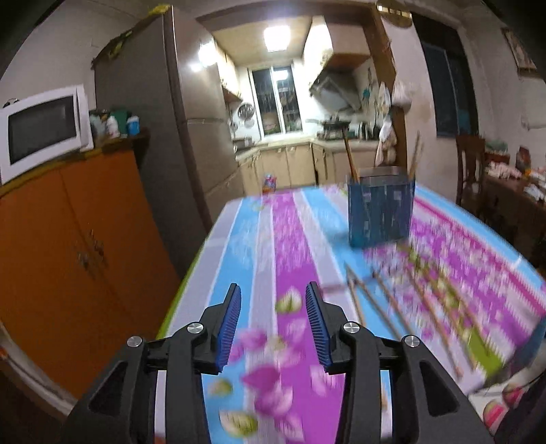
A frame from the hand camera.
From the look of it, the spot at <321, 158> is 2.19 m from the camera.
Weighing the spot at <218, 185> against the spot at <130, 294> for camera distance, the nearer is the spot at <130, 294>.
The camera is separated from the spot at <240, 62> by 2.60 m.
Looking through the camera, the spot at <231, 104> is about 3.08 m away.
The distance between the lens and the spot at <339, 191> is 0.74 m.
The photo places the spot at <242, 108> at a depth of 3.13 m.
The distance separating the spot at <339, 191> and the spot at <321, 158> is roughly 1.63 m.
